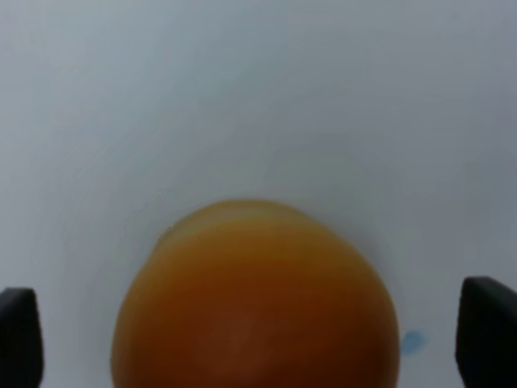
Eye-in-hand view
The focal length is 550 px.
Query: what move, relative to the hand itself, reaches the fruit at 252,300
Result: Right: 1 millimeter, up: 4 millimeters, back: 1 millimeter.
